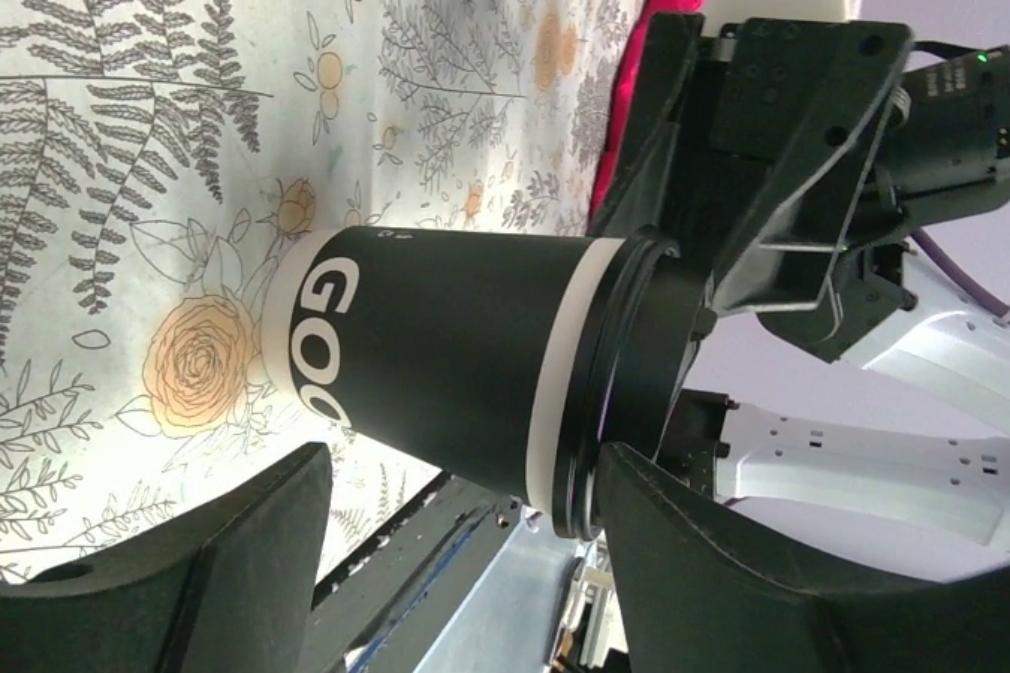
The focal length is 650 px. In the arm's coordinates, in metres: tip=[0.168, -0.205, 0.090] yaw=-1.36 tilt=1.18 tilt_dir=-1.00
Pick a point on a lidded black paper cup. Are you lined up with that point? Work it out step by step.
Lidded black paper cup: pixel (452, 367)
Going straight down, the gripper lands at: (195, 370)
Gap right in the picture ≈ 0.019 m
Gap up in the picture ≈ 0.007 m
Picture right, in the arm's axes = (cos(yaw), sin(yaw)) = (cos(-1.36), sin(-1.36)) = (0.209, -0.978)
Picture up, in the arm's axes = (-sin(yaw), cos(yaw)) = (0.978, 0.209)
Move = gap right × picture right + gap up × picture up = 0.019 × (0.209, -0.978) + 0.007 × (0.978, 0.209) = (0.011, -0.017) m
New position = tip + move = (0.168, -0.205) + (0.011, -0.017) = (0.179, -0.222) m
Distance to move = √(0.011² + (-0.017)²) = 0.02025 m
Lined up (within 0.02 m)? 0.02025 ≥ 0.02, so no
